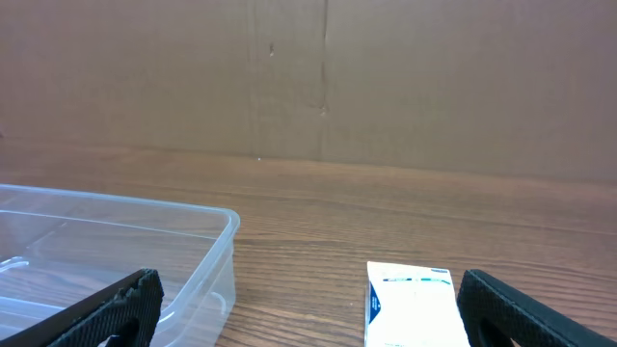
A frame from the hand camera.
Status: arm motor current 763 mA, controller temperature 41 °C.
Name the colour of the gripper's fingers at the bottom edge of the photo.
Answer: The gripper's fingers are black.
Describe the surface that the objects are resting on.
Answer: They are resting on a brown wood-grain surface.
quick check: the white box @ [413, 304] left or right of the tool tip
Answer: right
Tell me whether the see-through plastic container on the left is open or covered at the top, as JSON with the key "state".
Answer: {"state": "open"}
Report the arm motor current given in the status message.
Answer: 763 mA
How far is the white box @ [413, 304] in front of your fingers, counting only the direction they point? No need to be exact.
Answer: 128 mm
